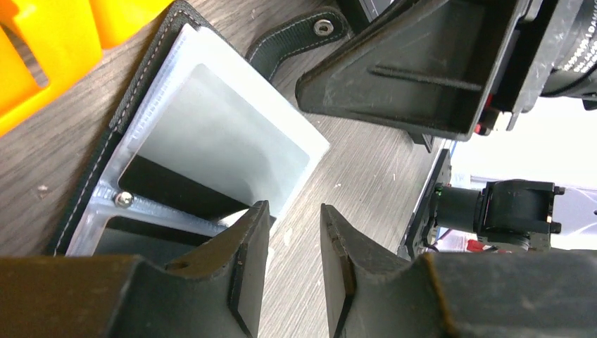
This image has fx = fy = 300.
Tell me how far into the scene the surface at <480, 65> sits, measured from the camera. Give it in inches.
5.1
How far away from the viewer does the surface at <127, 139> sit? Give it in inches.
4.2
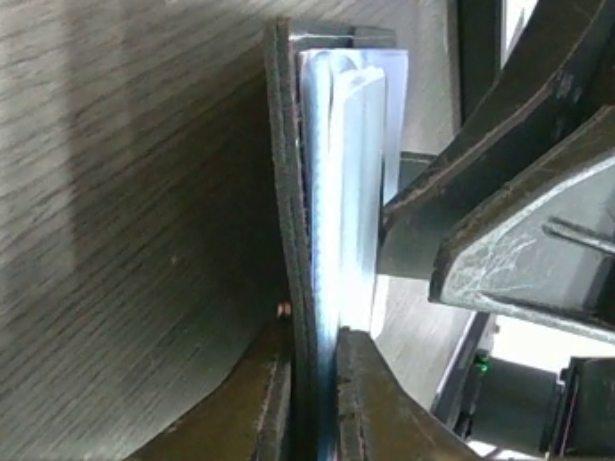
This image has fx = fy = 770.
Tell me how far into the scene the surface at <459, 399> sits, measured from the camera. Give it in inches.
20.4
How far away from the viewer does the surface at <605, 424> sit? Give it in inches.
19.3
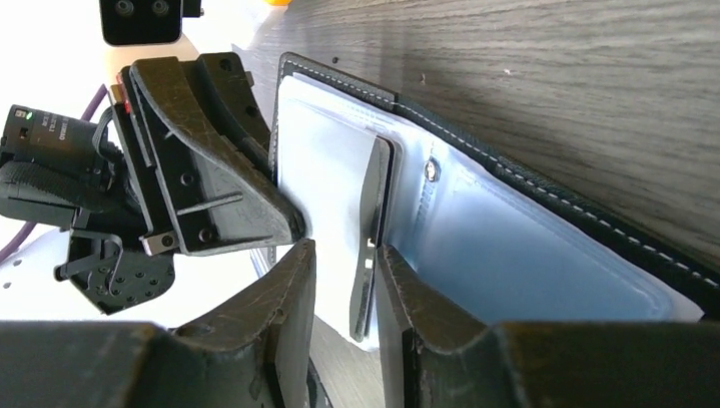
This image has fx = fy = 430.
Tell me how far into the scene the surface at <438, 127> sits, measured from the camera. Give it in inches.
4.9
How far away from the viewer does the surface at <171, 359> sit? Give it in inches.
1.5
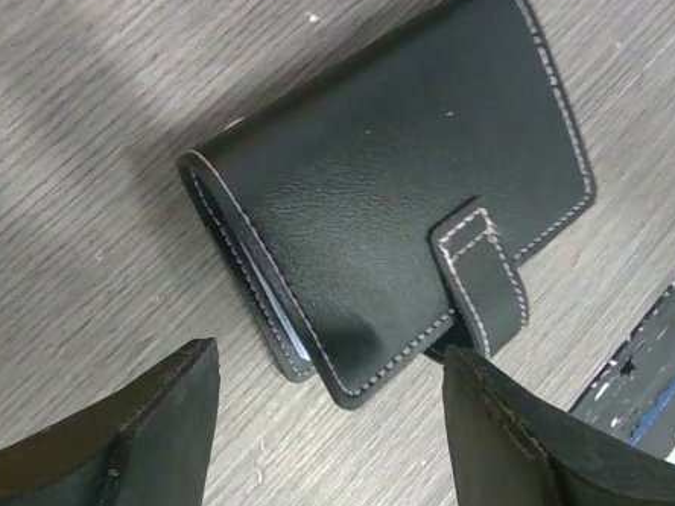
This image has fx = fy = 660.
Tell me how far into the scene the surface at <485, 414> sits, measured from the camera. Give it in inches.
3.9
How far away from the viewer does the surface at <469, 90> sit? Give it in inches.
6.7
